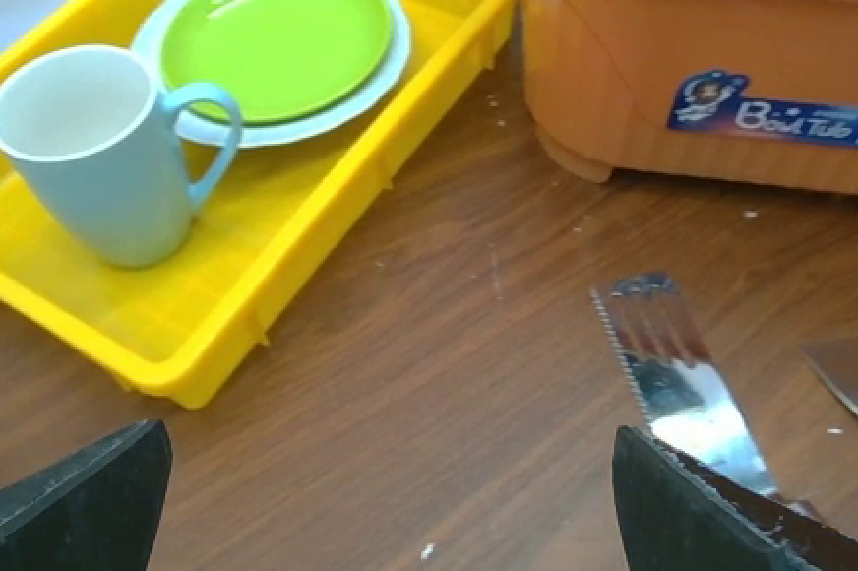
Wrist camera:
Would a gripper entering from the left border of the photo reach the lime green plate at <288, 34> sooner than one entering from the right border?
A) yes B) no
A)
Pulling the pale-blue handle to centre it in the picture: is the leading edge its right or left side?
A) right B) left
A)
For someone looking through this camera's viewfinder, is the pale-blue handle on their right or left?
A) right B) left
B)
